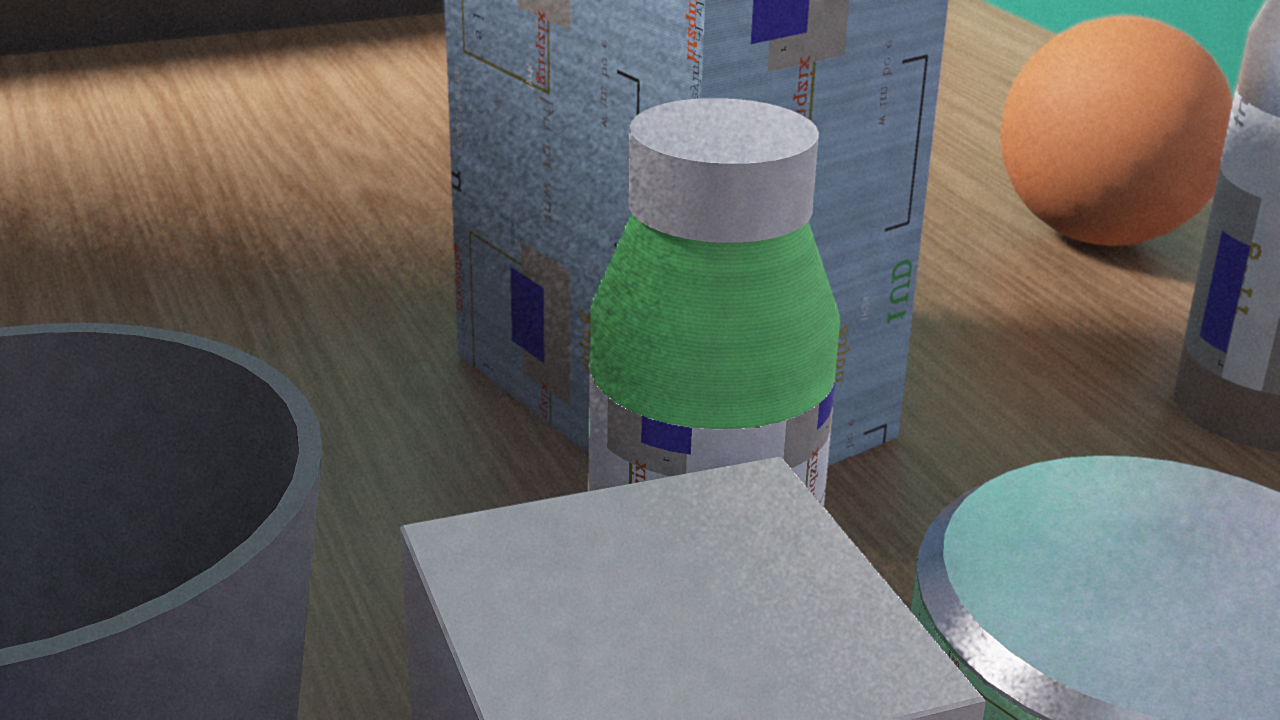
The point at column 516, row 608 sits 21.3 centimetres from the camera.
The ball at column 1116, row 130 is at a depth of 43.4 centimetres.
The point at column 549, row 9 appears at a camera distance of 32.6 centimetres.
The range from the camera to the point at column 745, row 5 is 29.1 centimetres.
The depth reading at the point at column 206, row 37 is 64.0 centimetres.
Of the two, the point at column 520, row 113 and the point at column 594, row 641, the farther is the point at column 520, row 113.
